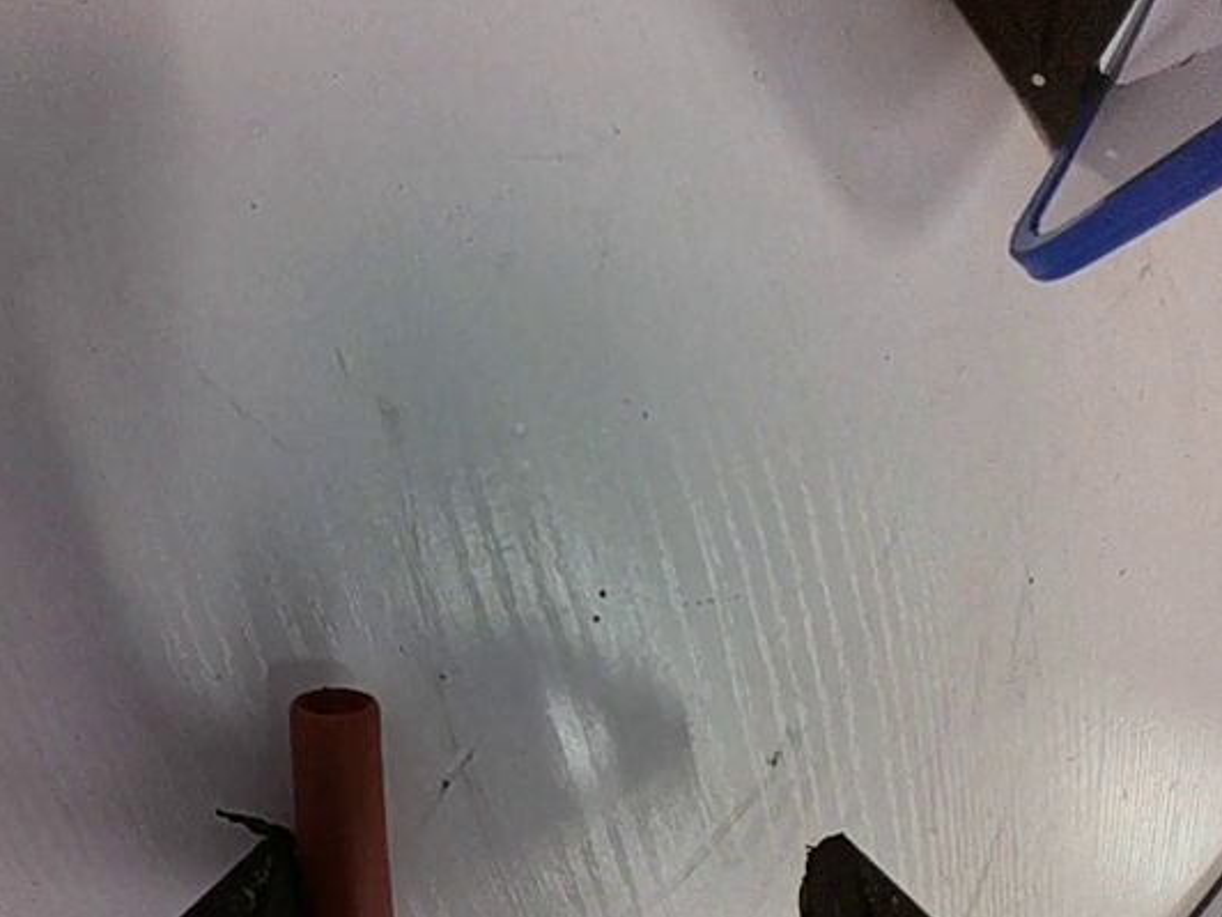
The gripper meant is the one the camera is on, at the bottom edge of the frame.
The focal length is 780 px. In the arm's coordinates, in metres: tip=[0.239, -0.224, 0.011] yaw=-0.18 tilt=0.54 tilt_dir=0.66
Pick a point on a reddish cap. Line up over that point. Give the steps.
Reddish cap: pixel (343, 840)
Going straight down, the gripper lands at: (528, 826)
Offset right in the picture ≈ -0.028 m
Offset up in the picture ≈ 0.009 m
Picture right, in the arm's axes = (cos(yaw), sin(yaw)) = (cos(-0.18), sin(-0.18)) = (0.984, -0.179)
Picture up, in the arm's axes = (-sin(yaw), cos(yaw)) = (0.179, 0.984)
Move = offset right · picture right + offset up · picture up = -0.028 · (0.984, -0.179) + 0.009 · (0.179, 0.984) = (-0.026, 0.014) m
Target = tip + move = (0.239, -0.224) + (-0.026, 0.014) = (0.213, -0.210) m
Length of the move = √((-0.026)² + 0.014²) = 0.030 m
Already lined up (within 0.02 m)? 0.030 ≥ 0.02, so no
